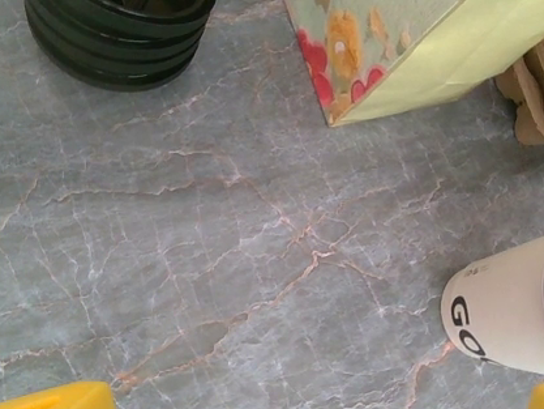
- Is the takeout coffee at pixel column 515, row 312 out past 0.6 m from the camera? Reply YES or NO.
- NO
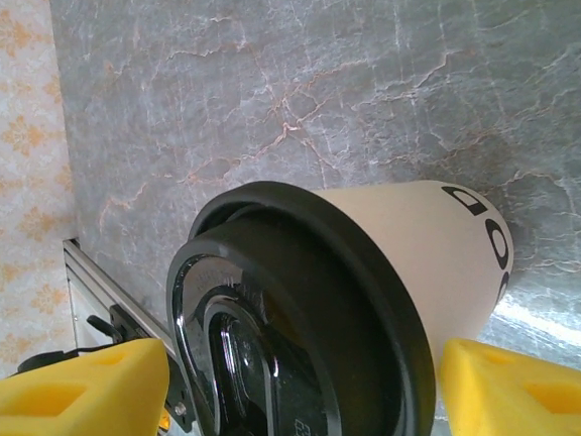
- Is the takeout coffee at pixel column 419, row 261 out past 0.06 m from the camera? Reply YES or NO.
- YES
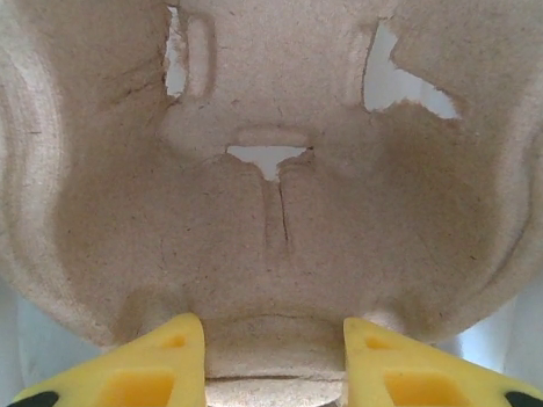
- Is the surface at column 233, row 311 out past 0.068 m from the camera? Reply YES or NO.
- YES
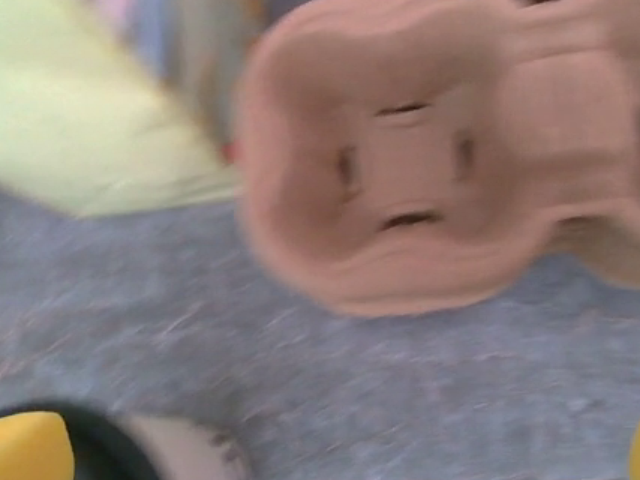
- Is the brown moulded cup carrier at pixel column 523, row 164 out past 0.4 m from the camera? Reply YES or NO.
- NO
